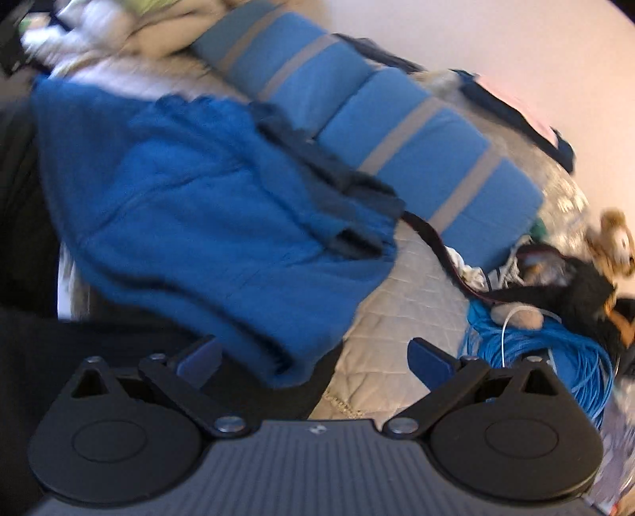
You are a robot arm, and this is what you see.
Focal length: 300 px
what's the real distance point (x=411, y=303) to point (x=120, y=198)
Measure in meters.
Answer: approx. 0.444 m
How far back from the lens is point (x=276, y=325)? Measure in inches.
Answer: approx. 7.7 in
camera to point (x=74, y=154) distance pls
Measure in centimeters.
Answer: approx. 24.3 cm
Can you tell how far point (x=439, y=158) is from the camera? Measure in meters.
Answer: approx. 0.654 m
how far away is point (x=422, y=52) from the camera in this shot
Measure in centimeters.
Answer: approx. 83.2 cm
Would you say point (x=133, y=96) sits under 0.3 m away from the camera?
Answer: no
